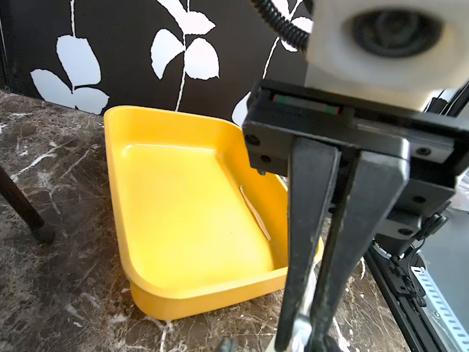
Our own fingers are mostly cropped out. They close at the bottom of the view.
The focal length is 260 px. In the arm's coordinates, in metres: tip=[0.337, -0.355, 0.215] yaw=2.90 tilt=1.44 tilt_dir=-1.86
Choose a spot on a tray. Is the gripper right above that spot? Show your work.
Tray: pixel (188, 291)
Going straight down, the gripper lands: below the image
Gap right in the image ~ -0.040 m
Gap up in the image ~ 0.104 m
Image right, in the arm's axes = (cos(yaw), sin(yaw)) = (cos(2.90), sin(2.90)) = (-0.971, 0.239)
Image up, in the arm's axes = (-sin(yaw), cos(yaw)) = (-0.239, -0.971)
Move = gap right * image right + gap up * image up = -0.040 * (-0.971, 0.239) + 0.104 * (-0.239, -0.971) = (0.014, -0.111) m
New position = tip + move = (0.337, -0.355) + (0.014, -0.111) = (0.351, -0.466) m
Length of the move = sqrt(0.014**2 + (-0.111)**2) = 0.112 m
Lined up (within 0.02 m)? 0.112 >= 0.02, so no
